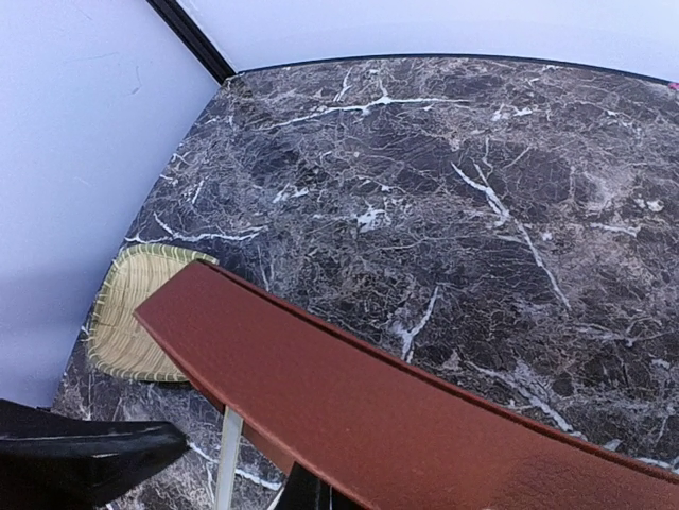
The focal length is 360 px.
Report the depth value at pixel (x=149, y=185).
Estimated at 58.8 centimeters.

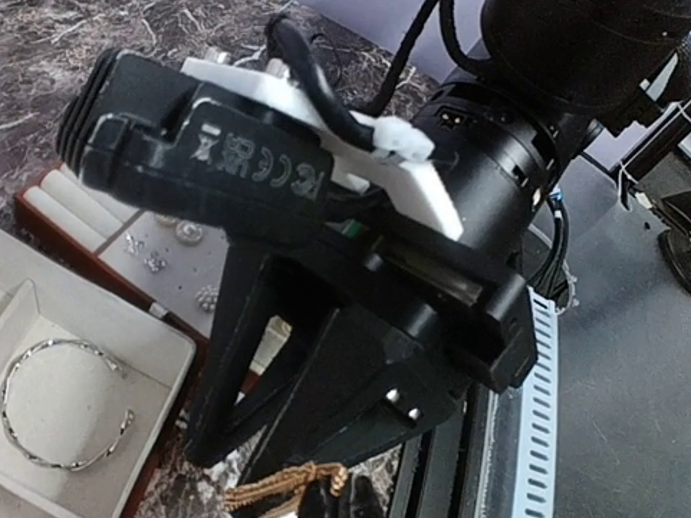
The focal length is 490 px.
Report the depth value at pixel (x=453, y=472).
Estimated at 28.1 centimeters.

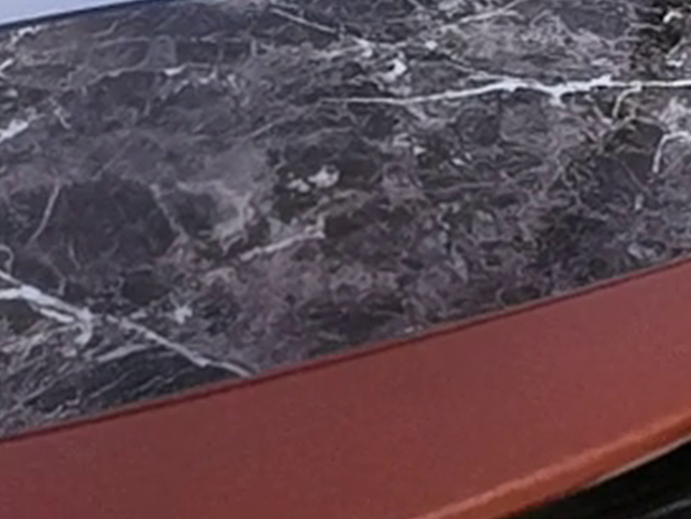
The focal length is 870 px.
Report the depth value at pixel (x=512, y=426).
Estimated at 9.1 centimeters.

